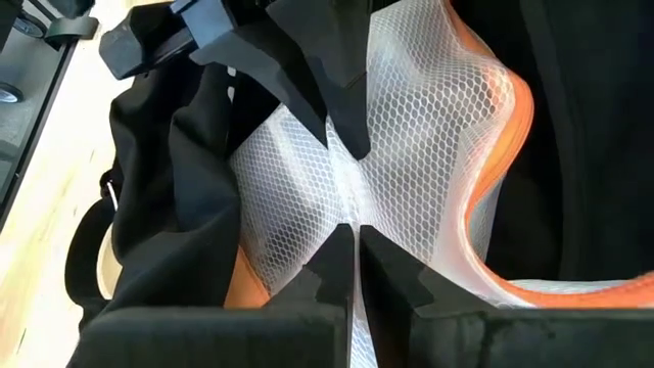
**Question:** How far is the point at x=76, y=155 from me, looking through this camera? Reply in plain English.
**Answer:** The camera sees the point at x=76, y=155 at a depth of 31.2 cm.

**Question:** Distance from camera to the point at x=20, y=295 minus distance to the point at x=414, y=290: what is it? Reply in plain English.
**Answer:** The extra depth of the point at x=20, y=295 over the point at x=414, y=290 is 20.5 cm.

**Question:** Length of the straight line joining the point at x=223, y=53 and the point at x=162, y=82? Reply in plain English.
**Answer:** The distance of the point at x=223, y=53 from the point at x=162, y=82 is about 9.1 cm.

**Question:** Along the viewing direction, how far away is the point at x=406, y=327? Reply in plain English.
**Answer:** The camera sees the point at x=406, y=327 at a depth of 6.2 cm.

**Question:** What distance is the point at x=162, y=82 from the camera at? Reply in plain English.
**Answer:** From the lens, the point at x=162, y=82 is about 20.1 cm away.

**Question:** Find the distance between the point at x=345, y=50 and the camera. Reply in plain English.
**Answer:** From the viewpoint of this photo, the point at x=345, y=50 is 12.5 cm away.

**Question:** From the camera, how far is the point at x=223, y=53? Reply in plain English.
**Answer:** The range from the camera to the point at x=223, y=53 is 13.2 cm.

